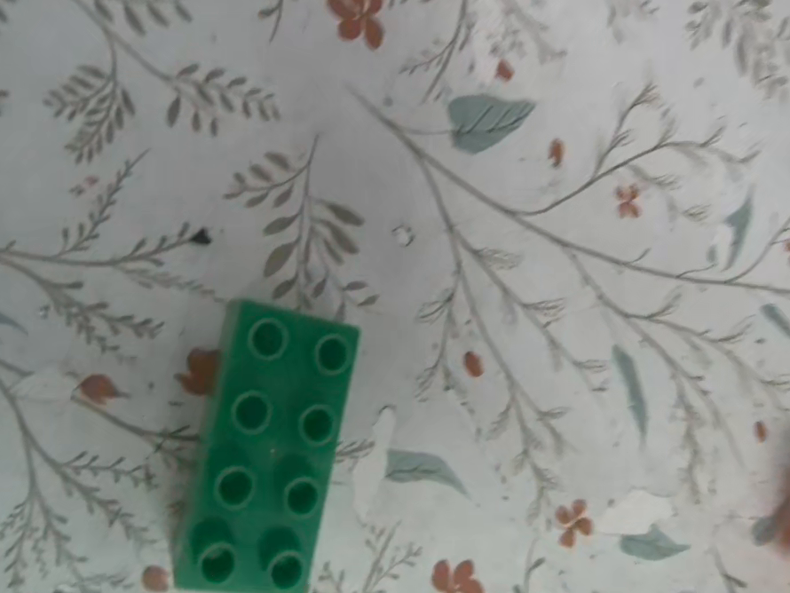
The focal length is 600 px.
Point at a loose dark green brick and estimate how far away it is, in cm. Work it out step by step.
Location: (269, 450)
Endpoints: (201, 441), (332, 468)
Apparent size = sqrt((332 - 201)^2 + (468 - 441)^2) = 134 px
Physical size: about 3.0 cm
Distance from the camera = focal length * physical size / apparent size = 600 * 3.0 / 134 = 13.4 cm
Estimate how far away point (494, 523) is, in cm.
17.9
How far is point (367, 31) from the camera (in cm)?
16.9
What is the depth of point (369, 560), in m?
0.165
